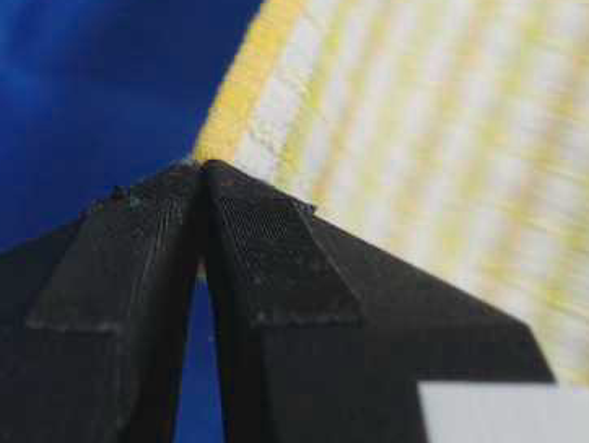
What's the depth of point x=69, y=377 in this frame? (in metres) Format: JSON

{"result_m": 0.088}

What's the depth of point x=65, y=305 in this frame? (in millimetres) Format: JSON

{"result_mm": 98}

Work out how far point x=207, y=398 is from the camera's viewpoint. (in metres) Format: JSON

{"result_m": 0.221}

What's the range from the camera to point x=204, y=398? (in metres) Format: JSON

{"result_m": 0.221}

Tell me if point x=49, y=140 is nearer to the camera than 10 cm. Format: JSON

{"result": false}

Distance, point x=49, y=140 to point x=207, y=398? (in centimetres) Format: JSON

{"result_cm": 6.7}

